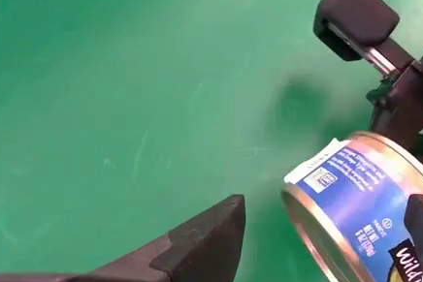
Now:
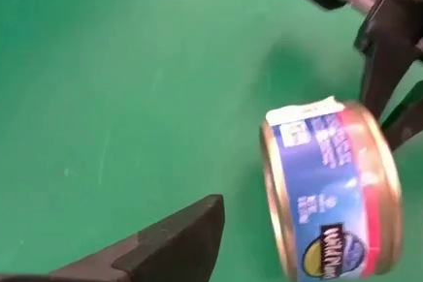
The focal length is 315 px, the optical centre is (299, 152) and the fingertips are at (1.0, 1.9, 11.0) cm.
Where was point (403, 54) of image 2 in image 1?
[417, 117]
